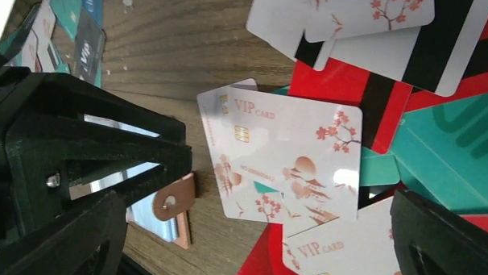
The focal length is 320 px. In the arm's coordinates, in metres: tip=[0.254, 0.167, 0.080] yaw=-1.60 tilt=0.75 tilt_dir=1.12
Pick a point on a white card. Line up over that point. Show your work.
White card: pixel (296, 144)
Where the gripper would land: (346, 156)
Error right in the image ≈ -0.028 m
Error up in the image ≈ -0.001 m
Image right, in the arm's axes = (cos(yaw), sin(yaw)) = (cos(-1.60), sin(-1.60)) = (-0.029, -1.000)
Image up, in the arm's axes = (-sin(yaw), cos(yaw)) = (1.000, -0.029)
Move = error right × image right + error up × image up = -0.028 × (-0.029, -1.000) + (-0.001) × (1.000, -0.029) = (0.000, 0.028) m
Target = tip + move = (0.254, 0.167) + (0.000, 0.028) = (0.254, 0.195) m
Distance to move = √(0.000² + 0.028²) = 0.028 m
Lined up to begin with (within 0.02 m)? 0.028 ≥ 0.02, so no
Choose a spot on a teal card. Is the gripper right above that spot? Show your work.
Teal card: pixel (65, 1)
Where the gripper would land: (346, 156)
Error right in the image ≈ -0.321 m
Error up in the image ≈ 0.097 m
Image right, in the arm's axes = (cos(yaw), sin(yaw)) = (cos(-1.60), sin(-1.60)) = (-0.029, -1.000)
Image up, in the arm's axes = (-sin(yaw), cos(yaw)) = (1.000, -0.029)
Move = error right × image right + error up × image up = -0.321 × (-0.029, -1.000) + 0.097 × (1.000, -0.029) = (0.106, 0.318) m
Target = tip + move = (0.254, 0.167) + (0.106, 0.318) = (0.360, 0.485) m
Distance to move = √(0.106² + 0.318²) = 0.335 m
Lined up (within 0.02 m)? 0.335 ≥ 0.02, so no
